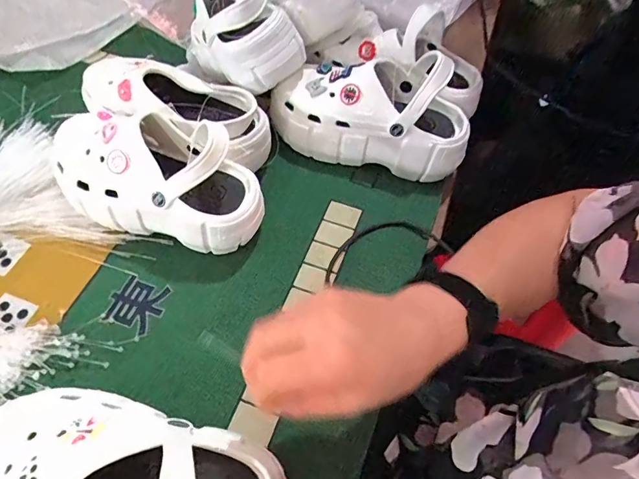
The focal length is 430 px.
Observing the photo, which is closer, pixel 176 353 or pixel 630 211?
pixel 630 211

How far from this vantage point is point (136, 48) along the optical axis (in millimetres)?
661

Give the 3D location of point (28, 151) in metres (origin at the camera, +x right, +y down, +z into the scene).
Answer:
(-0.356, -0.107, 0.526)

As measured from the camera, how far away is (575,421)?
28.9cm

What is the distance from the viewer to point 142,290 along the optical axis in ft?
1.479

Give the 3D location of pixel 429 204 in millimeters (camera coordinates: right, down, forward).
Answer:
(135, -43, 529)

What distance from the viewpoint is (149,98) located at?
0.464 meters

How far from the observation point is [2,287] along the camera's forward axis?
451 millimetres

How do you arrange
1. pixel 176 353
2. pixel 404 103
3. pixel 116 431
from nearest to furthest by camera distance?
1. pixel 116 431
2. pixel 176 353
3. pixel 404 103

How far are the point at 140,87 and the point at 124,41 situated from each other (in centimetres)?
26.1

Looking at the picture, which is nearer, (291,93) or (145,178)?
(145,178)

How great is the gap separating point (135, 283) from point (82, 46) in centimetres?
41.8

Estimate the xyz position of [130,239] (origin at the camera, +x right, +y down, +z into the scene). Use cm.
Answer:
(-21.1, 0.0, 48.0)

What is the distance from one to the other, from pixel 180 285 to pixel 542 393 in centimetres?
34.9

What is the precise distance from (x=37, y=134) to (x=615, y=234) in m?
0.628

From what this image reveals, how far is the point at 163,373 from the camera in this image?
399 millimetres

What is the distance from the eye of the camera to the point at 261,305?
0.443 meters

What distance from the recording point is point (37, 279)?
0.457 meters

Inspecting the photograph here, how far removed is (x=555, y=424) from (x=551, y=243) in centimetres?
16.4

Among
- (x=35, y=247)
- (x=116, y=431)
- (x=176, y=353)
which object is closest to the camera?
(x=116, y=431)

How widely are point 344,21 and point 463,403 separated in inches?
18.34

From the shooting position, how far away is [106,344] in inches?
16.51
